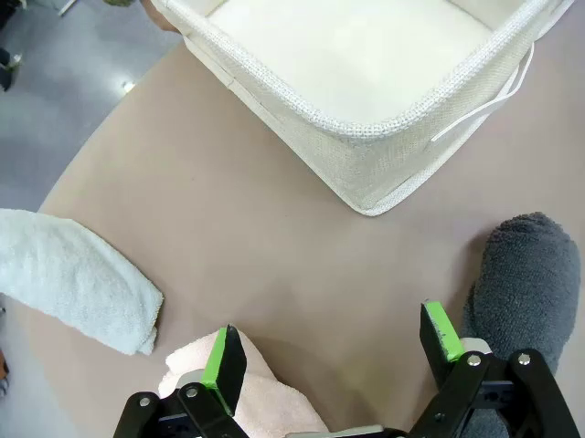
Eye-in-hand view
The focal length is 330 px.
Let me know the depth of the pale green towel at (73,278). (Unit: millimeters) 222
the depth at pixel (469,129) in millimeters? 212
What's the range from the camera to pixel (333,147) in millimeters? 135
What's the range from the camera to pixel (425,234) in millimeters? 231
Is pixel (46,75) at a shallower depth than pixel (123,402)? Nope.
I need to know which is nearer the camera, pixel (560,284) or pixel (60,261). pixel (560,284)
